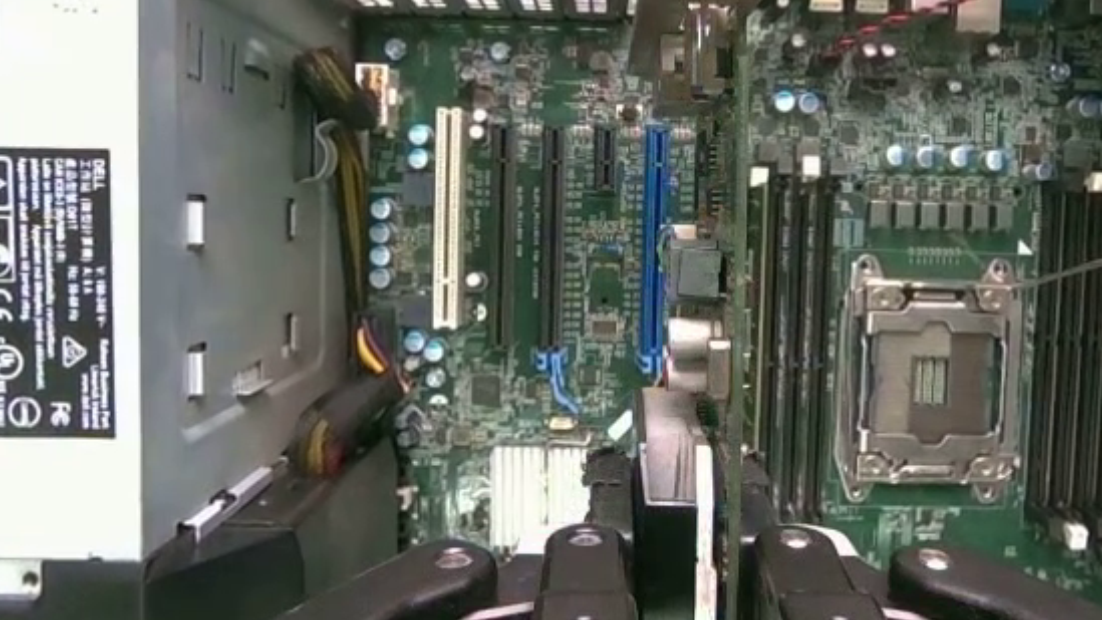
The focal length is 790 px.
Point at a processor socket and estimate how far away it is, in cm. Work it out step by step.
Location: (932, 350)
Opposite edges: (925, 484), (931, 280)
Span in the image = √((931 − 925)² + (484 − 280)²) = 204 px
Real span ≈ 8.5 cm
Depth = focal length × real span ÷ span in the image = 790 × 8.5 ÷ 204 = 32.9 cm
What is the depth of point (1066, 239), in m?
0.321
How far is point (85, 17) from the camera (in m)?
0.171
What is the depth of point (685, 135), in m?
0.317
